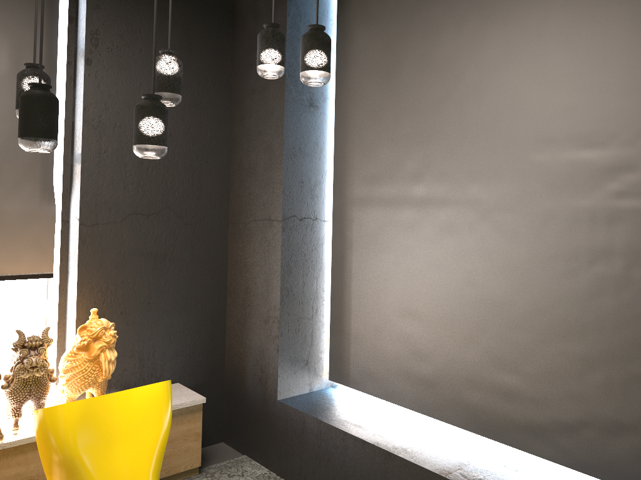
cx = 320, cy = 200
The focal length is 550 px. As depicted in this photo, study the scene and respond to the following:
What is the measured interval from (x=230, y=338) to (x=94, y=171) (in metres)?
1.58

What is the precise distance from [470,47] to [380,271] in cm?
150

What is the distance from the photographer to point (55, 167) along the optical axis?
382 cm

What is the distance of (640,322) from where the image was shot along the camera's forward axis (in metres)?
2.44

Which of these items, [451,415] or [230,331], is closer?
[451,415]

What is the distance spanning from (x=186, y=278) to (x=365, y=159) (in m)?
1.56

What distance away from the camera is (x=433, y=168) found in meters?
3.33

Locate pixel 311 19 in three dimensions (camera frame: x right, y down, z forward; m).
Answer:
(-0.06, -1.29, 3.93)

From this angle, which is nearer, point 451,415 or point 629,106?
point 629,106

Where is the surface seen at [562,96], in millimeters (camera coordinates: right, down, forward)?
(1199, -513, 2743)

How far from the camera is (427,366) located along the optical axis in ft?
10.9

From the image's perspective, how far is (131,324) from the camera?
12.4 feet

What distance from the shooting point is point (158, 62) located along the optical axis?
7.51 ft

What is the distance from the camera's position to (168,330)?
3944 millimetres

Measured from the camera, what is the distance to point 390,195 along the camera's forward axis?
3589 millimetres

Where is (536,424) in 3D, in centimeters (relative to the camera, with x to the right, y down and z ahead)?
(109, 113, 279)

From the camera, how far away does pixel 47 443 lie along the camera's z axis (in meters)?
2.45

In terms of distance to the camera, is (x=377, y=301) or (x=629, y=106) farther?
(x=377, y=301)

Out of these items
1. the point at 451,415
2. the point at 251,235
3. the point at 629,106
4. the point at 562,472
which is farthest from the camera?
the point at 251,235

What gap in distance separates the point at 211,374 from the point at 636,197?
310 centimetres

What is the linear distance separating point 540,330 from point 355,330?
4.43 feet

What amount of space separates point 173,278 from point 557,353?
2.55 m

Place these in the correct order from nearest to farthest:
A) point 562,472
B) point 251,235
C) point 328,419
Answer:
point 562,472 → point 328,419 → point 251,235
